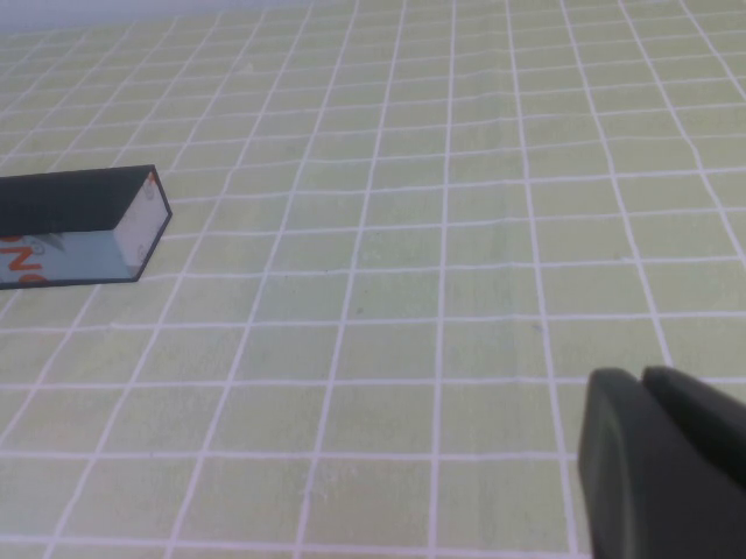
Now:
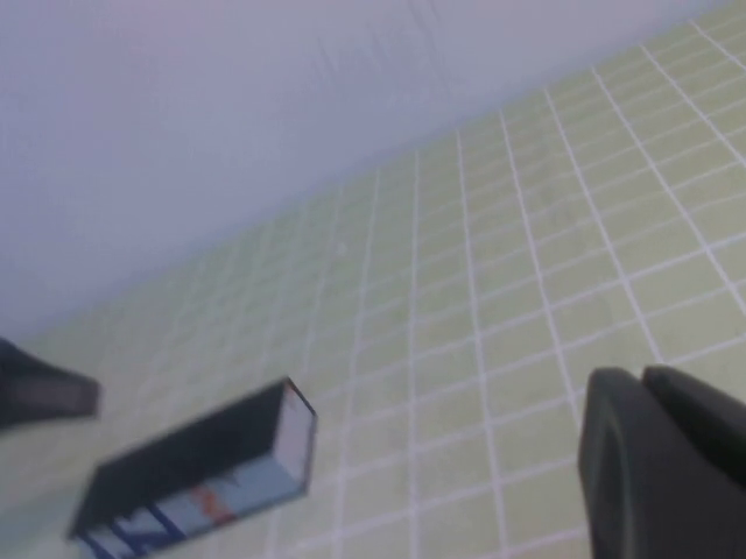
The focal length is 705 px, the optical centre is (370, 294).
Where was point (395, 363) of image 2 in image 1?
[274, 191]
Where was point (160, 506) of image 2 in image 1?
out of view
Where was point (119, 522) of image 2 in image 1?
out of view
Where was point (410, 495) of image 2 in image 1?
[251, 315]
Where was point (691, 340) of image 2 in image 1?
[572, 249]
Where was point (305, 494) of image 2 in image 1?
[135, 281]
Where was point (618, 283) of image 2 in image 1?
[521, 183]
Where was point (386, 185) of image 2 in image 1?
[315, 25]
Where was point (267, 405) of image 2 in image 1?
[121, 188]
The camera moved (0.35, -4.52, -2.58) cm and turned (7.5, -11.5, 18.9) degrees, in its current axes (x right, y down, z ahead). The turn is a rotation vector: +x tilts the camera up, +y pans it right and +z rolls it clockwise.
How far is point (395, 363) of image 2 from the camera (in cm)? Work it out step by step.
Match in image 1: (274, 191)
Lens distortion: small
With the camera's turn undone = (274, 191) rotated by (-7.5, 11.5, -18.9) degrees = (401, 296)
Disparity in y = 296 - 363 = -67 px
Pixels from centre = 296 - 294 = 2 px
Depth = (focal length × move down - pixels from centre × move ahead) / disparity = (705 × (-4.52) - 2 × (-2.58)) / (-67) = (-3186.6 - (-5.16)) / (-67) = -3181.44 / (-67) = 47.5 cm
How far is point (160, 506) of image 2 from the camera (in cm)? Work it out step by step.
Match in image 1: out of view, so can't triangulate
Estimated depth ≈ 44.3 cm
